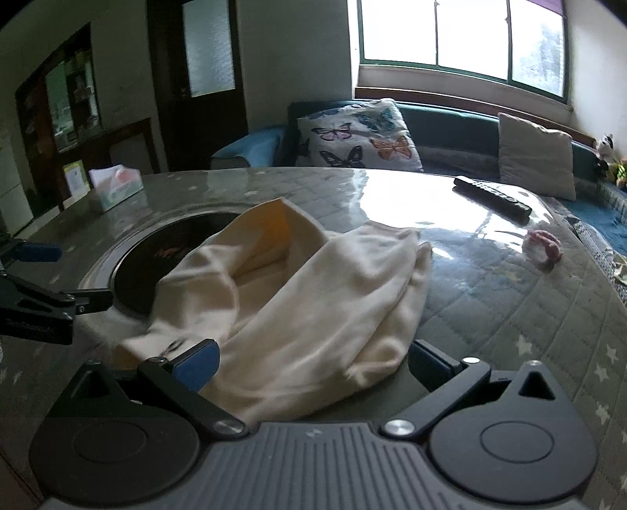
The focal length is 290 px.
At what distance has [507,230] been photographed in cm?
36.5

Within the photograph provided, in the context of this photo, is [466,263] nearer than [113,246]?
Yes

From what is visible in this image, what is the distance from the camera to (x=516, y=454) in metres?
0.04

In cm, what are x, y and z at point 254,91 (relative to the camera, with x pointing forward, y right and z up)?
(178.1, -42.4, 130.4)

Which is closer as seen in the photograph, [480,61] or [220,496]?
[220,496]

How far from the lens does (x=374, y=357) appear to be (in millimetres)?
196

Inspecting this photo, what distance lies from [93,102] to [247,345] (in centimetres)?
360.1

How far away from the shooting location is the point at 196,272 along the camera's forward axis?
0.23 m

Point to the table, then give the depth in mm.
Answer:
(490, 298), 257 mm

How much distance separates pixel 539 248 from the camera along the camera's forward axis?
1.061 feet

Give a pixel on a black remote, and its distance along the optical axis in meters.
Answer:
(494, 196), 0.430 meters

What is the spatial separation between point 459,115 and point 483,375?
190.0 centimetres

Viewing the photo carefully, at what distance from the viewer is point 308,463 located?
0.05 meters

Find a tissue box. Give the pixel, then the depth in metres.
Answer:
(118, 184), 0.528 metres

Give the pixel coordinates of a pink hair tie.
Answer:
[545, 243]

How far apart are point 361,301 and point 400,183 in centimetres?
34.6

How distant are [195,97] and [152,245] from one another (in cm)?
238.2

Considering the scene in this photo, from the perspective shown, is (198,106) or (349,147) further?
(198,106)

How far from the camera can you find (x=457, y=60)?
1828mm

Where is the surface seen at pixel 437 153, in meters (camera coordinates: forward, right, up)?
(1.590, 0.770, 0.740)

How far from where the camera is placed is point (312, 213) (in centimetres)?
41.8
